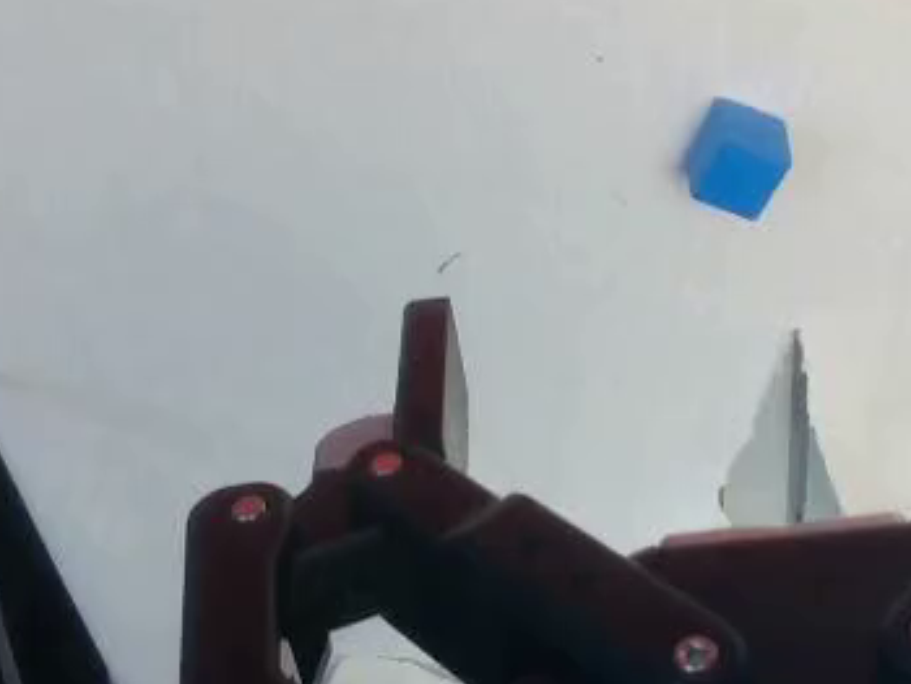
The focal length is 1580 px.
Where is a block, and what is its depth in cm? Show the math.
Position in the image: (743, 149)
Endpoints: (721, 206), (758, 109)
Size in pixels = √((758 − 721)² + (206 − 109)²) = 104 px
Real size ≈ 3.9 cm
Depth = focal length × real size / size in pixels = 1580 × 3.9 / 104 = 59.2 cm
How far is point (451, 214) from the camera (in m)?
0.647
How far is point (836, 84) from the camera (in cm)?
59.7
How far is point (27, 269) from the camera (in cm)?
67.8
